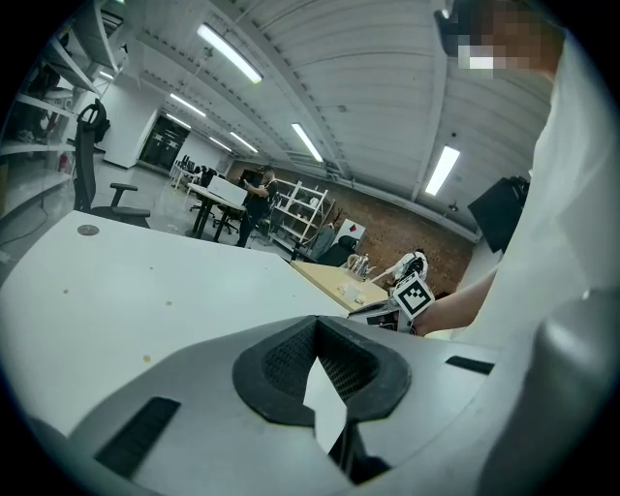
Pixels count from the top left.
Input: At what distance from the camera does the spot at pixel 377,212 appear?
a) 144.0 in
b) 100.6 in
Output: a) 144.0 in
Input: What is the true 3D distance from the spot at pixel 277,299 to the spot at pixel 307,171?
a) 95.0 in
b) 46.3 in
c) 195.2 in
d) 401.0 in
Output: c) 195.2 in
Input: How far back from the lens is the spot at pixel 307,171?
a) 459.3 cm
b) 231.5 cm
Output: a) 459.3 cm
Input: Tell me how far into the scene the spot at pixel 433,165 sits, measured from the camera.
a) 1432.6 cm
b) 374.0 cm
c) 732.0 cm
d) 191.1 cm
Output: d) 191.1 cm
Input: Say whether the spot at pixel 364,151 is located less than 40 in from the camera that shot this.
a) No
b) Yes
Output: a) No
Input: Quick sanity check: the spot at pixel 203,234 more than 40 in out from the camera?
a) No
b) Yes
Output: b) Yes
